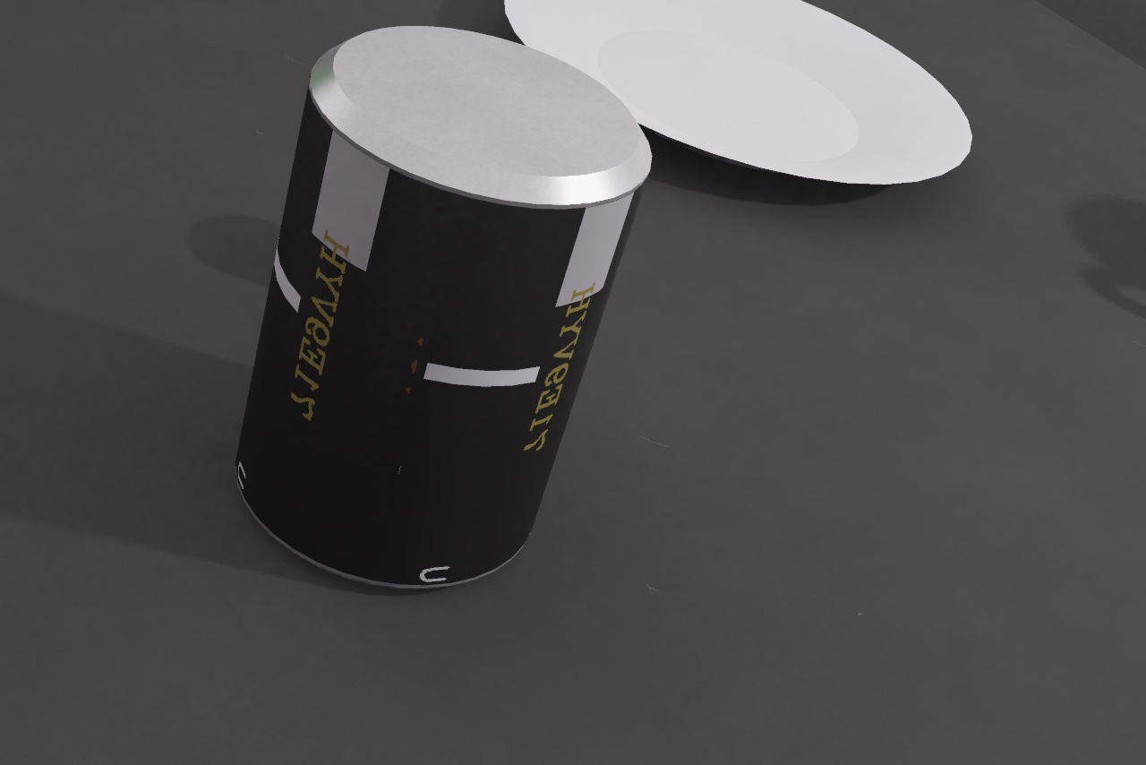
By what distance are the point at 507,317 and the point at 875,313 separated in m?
0.25

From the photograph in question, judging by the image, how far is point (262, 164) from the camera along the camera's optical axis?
0.52 metres

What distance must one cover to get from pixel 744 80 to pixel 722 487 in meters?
0.29

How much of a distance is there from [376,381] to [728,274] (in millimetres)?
228

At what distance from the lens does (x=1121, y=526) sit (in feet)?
1.58

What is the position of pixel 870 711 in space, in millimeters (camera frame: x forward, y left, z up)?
(385, -70, -78)

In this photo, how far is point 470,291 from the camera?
326mm

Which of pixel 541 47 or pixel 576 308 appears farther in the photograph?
pixel 541 47

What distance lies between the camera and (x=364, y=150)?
31.7 centimetres

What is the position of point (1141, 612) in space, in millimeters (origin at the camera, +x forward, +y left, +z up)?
(448, -157, -63)

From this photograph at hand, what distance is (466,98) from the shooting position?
13.32 inches

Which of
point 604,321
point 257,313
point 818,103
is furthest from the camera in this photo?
point 818,103

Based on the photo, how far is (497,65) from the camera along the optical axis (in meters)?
0.36

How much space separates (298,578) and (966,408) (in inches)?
9.39

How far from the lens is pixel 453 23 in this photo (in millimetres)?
658

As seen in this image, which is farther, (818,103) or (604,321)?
(818,103)

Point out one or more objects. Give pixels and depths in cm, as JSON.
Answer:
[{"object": "can", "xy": [433, 301], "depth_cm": 32.7}]

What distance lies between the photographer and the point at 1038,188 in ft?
2.23
